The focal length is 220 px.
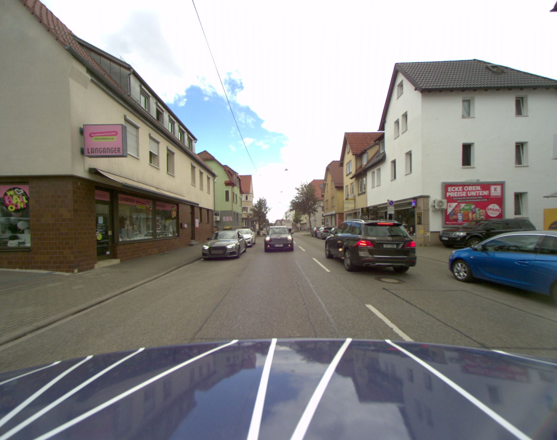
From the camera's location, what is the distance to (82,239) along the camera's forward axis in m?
7.21

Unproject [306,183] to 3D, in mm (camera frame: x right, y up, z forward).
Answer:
(4667, 5964, 36676)

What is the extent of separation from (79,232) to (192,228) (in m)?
10.2

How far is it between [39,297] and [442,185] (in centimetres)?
1871

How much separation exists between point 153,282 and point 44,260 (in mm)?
3453

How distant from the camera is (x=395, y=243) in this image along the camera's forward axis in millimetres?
5592

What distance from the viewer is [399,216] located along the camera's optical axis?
58.6 feet

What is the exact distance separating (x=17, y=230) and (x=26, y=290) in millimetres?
3155

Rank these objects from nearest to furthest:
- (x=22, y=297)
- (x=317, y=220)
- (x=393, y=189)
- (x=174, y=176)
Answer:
1. (x=22, y=297)
2. (x=174, y=176)
3. (x=393, y=189)
4. (x=317, y=220)

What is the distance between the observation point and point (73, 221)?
6.93 m

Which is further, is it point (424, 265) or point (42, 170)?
point (42, 170)

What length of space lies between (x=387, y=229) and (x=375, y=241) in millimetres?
455

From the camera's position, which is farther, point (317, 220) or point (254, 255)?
point (317, 220)

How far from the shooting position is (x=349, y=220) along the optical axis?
30.0 metres

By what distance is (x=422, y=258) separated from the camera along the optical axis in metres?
5.53

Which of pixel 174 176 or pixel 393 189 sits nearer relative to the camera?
pixel 174 176

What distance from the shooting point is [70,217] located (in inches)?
269

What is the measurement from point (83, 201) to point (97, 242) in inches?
64.1

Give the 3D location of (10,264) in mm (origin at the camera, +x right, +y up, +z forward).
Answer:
(-8439, -1409, 6764)

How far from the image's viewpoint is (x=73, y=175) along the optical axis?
6.82 metres

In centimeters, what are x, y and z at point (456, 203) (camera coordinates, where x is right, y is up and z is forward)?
(1106, 98, 1394)

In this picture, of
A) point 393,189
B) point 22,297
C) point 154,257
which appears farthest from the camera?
point 393,189

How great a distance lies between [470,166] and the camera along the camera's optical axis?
46.8ft
